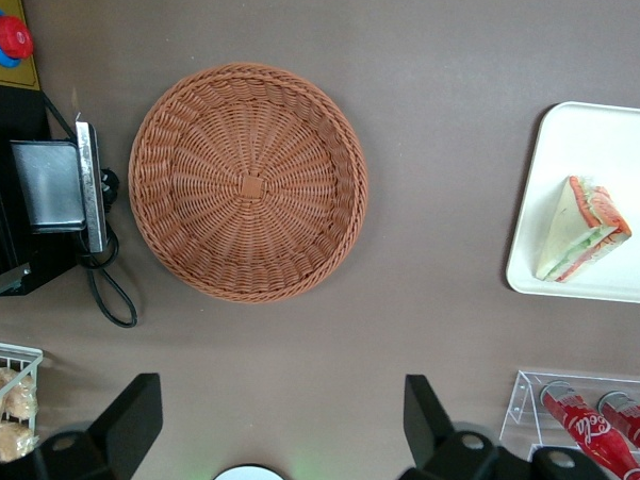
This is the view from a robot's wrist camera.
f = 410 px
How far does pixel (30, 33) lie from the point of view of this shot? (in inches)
Roughly 19.8 in
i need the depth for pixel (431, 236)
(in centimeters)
Roughly 58.3 cm
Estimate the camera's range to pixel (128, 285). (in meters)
Roughly 0.594 m
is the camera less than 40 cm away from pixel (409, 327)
No
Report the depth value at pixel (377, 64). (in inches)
Roughly 20.5 in
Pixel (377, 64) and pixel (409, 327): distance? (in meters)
Roughly 0.371 m
